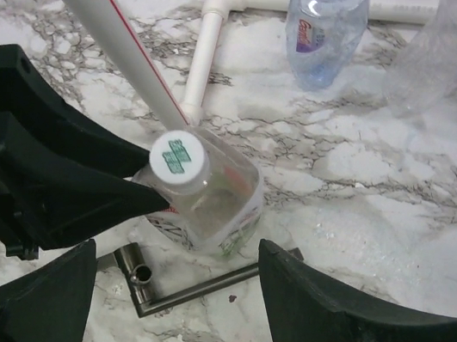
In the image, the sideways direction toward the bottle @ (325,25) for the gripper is right.
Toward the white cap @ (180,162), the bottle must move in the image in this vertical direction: down.
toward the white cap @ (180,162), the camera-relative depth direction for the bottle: closer
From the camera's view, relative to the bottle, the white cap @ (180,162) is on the left.
